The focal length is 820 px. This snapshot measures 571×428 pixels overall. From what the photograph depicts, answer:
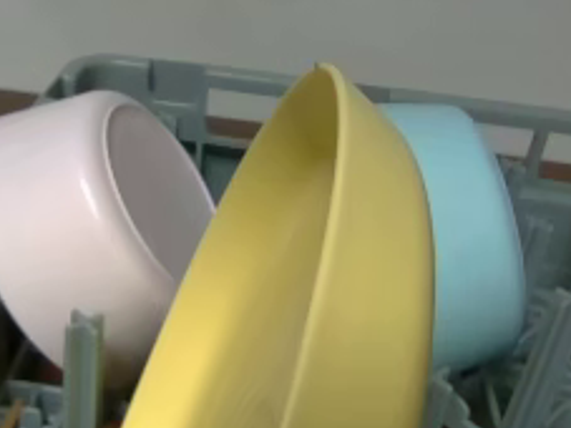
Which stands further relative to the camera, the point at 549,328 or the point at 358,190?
the point at 549,328

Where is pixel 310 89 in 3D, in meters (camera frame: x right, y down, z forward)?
(0.005, -0.026, 0.175)

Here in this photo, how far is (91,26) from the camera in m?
0.592

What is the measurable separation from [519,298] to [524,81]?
1.095ft

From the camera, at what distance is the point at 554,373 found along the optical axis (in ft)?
1.024

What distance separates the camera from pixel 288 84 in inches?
16.67

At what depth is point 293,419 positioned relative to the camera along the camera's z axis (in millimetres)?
92

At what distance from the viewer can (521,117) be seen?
1.400ft

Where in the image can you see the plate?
(265,404)

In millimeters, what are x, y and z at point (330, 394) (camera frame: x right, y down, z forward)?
(5, 21, 95)

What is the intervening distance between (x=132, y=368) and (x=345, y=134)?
0.621 ft

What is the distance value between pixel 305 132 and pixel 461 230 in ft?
0.371

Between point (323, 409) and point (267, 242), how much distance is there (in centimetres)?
13.9

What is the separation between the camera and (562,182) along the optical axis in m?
0.446

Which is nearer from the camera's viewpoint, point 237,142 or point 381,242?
point 381,242

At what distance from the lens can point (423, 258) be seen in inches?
4.42

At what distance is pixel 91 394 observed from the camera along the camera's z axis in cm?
25.4
